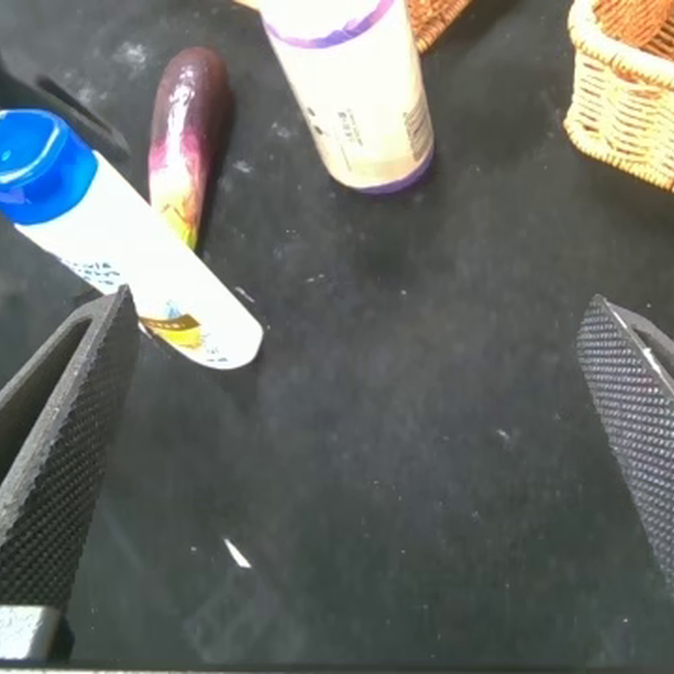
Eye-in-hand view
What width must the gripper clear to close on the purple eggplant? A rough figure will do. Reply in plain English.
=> I'd put it at 45 millimeters.
